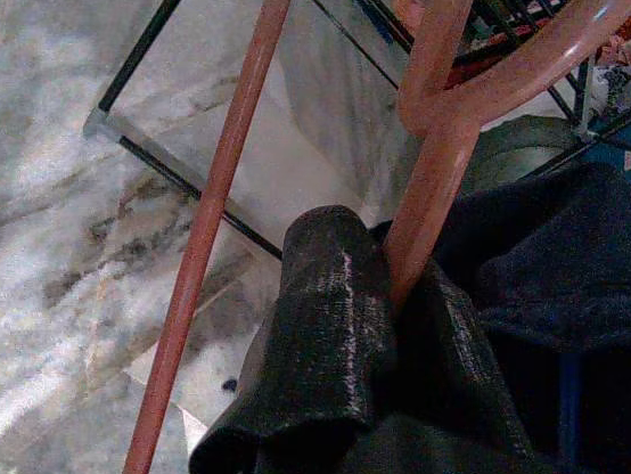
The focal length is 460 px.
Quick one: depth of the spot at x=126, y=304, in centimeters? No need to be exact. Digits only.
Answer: 70
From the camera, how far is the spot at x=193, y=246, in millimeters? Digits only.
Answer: 179
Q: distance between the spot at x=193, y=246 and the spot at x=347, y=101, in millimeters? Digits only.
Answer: 946
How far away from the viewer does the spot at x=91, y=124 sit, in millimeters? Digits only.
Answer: 711
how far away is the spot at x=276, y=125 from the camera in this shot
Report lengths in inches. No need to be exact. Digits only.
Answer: 37
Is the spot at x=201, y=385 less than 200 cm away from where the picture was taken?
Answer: Yes.
